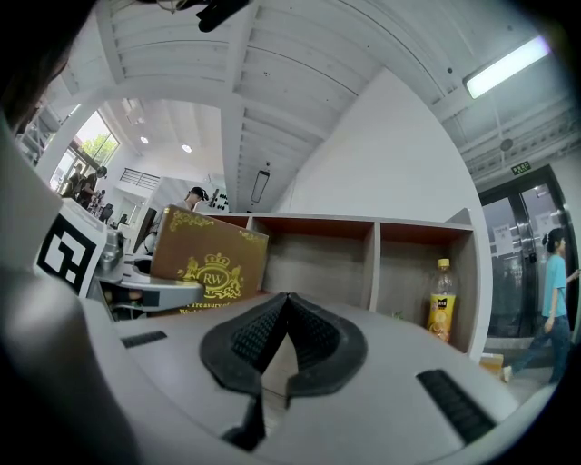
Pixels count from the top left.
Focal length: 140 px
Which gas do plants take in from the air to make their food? Carbon dioxide
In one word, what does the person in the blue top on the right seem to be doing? Walking
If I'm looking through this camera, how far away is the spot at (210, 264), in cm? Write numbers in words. Sixteen centimetres.
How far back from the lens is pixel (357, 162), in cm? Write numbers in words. Eighty-four centimetres.
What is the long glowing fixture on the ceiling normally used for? It is used to light up the room.
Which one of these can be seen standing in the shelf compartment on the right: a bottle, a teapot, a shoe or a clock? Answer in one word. Bottle
